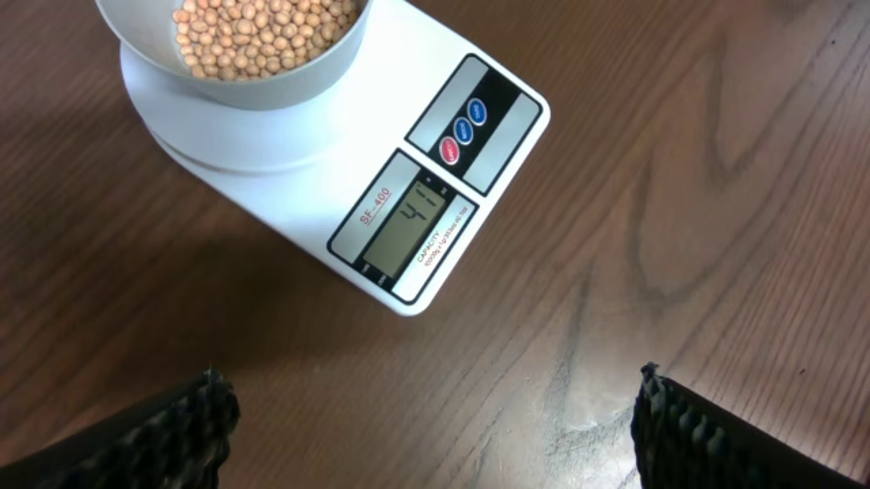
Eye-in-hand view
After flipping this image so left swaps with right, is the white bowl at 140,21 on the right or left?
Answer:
right
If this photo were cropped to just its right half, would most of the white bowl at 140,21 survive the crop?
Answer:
no
